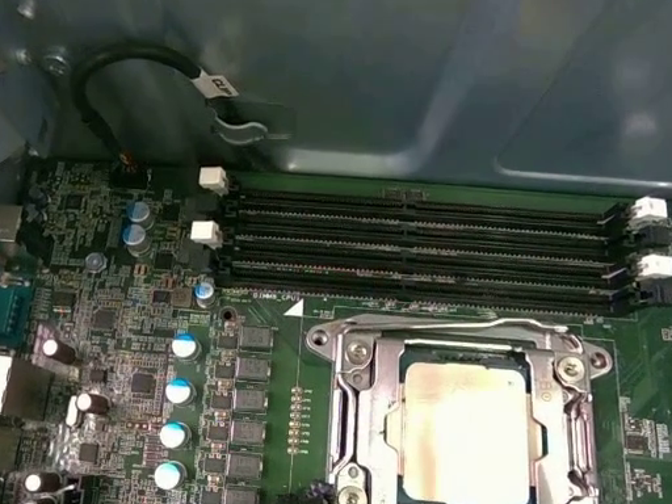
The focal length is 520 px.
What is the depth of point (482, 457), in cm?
16.1
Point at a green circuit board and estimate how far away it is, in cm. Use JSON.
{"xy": [120, 314], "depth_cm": 18.4}
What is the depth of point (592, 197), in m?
0.190
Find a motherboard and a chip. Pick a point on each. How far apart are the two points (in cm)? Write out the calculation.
Motherboard: pixel (205, 385), depth ≈ 17.6 cm
Chip: pixel (243, 465), depth ≈ 16.4 cm
Offset across the image ≈ 2.7 cm
Depth offset = 17.6 - 16.4 = 1.2 cm
Straight-line distance = √(offset across the image² + depth offset²) = √(2.7² + 1.2²) = 3.0 cm
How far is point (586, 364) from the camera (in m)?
0.170
